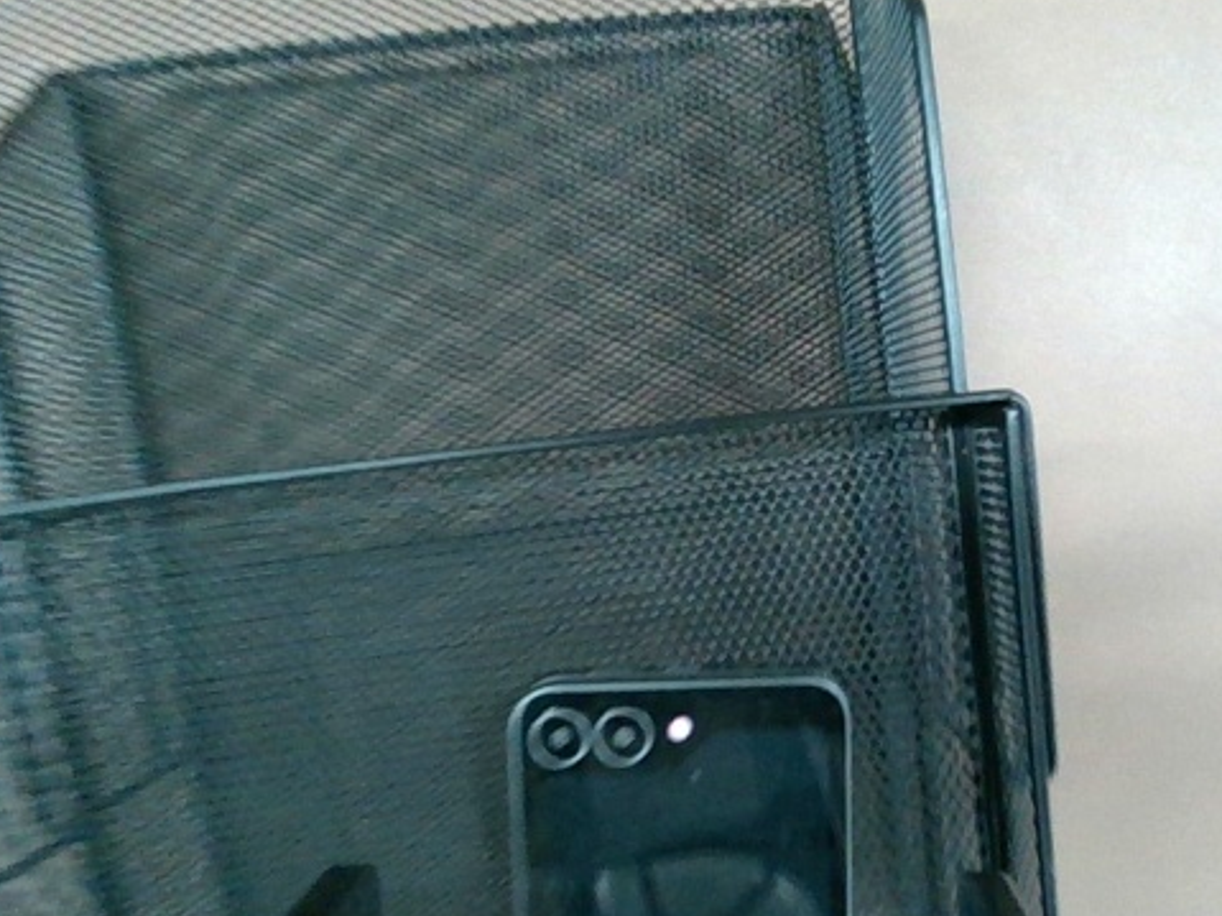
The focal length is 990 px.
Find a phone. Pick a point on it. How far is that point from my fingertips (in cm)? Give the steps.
Where the fingertips would meet: at (678, 896), depth ~ 16.4 cm
Phone: at (677, 807), depth ~ 21.1 cm
Forward = object depth - fingertip depth = 21.1 - 16.4 = 4.7 cm
Right of the fingertips ~ -0.3 cm
Down from the fingertips ~ -0.2 cm
Distance = sqrt(forward**2 + right**2 + down**2) = sqrt(4.7**2 + (-0.3)**2 + (-0.2)**2) = 4.7 cm
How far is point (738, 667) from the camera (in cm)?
34.4
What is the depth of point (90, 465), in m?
0.29
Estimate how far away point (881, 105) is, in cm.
25.3
